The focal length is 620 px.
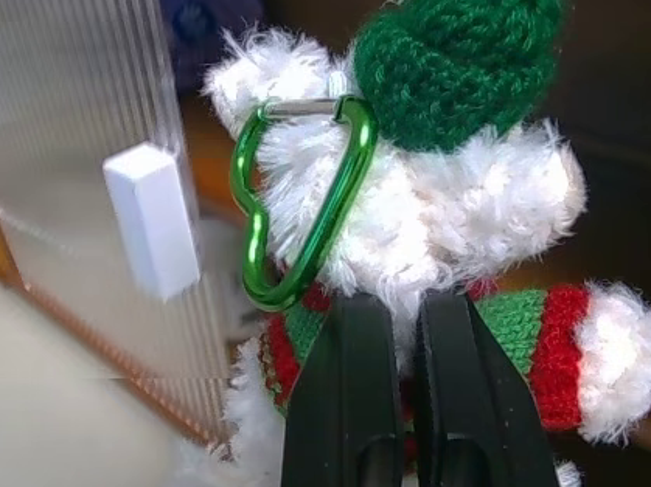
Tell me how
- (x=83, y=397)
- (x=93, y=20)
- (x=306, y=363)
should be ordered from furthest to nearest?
(x=83, y=397)
(x=93, y=20)
(x=306, y=363)

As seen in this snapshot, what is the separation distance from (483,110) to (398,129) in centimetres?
1.4

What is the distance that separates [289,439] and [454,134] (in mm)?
56

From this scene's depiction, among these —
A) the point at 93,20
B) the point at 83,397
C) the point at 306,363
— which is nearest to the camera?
the point at 306,363

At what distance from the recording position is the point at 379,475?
0.07 meters

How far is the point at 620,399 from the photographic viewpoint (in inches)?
3.85

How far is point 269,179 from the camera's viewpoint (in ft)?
0.38

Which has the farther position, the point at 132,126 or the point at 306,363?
the point at 132,126

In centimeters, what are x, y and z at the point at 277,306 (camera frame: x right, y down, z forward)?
(-0.8, 1.1, 10.9)

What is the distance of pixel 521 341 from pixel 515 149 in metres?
0.03

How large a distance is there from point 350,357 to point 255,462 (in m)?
0.06

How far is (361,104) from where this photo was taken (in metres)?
0.10

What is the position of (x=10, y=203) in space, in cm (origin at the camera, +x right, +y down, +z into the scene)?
(-19.3, -2.4, 38.0)

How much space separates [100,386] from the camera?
39.3cm

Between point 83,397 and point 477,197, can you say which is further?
point 83,397

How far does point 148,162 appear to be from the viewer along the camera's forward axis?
23.7 centimetres

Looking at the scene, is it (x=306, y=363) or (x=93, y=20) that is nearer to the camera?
(x=306, y=363)

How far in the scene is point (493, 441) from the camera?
0.07 metres

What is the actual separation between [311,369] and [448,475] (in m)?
0.02

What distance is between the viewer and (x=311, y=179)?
4.29 inches

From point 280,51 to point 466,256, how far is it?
5.5 centimetres

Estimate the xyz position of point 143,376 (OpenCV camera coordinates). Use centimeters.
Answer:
(-10.9, 8.0, 37.1)

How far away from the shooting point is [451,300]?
97 millimetres
